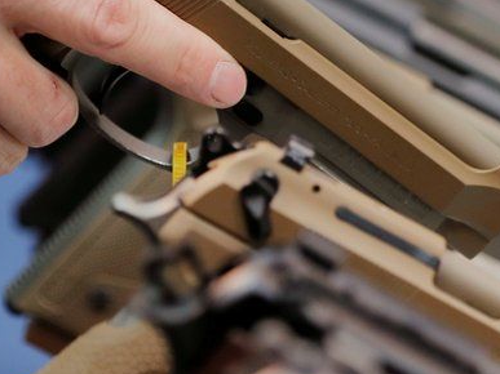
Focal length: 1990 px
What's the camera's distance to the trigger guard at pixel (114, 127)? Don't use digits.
sixty centimetres
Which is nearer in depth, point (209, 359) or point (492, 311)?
point (209, 359)
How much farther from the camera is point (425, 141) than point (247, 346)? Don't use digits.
fifteen centimetres
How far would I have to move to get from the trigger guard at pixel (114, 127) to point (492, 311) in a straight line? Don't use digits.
thirteen centimetres
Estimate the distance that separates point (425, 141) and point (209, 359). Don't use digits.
seventeen centimetres
